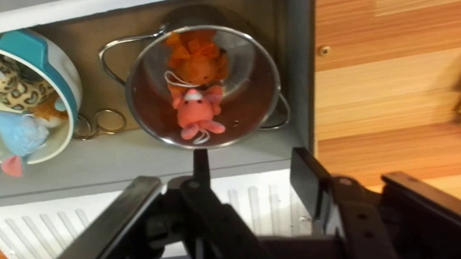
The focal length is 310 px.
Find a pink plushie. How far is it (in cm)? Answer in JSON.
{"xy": [197, 106], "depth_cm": 29.1}
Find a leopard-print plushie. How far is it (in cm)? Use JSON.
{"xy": [20, 93], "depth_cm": 26.4}
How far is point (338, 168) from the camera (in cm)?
26.2
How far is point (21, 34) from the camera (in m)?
0.231
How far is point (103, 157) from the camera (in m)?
0.325
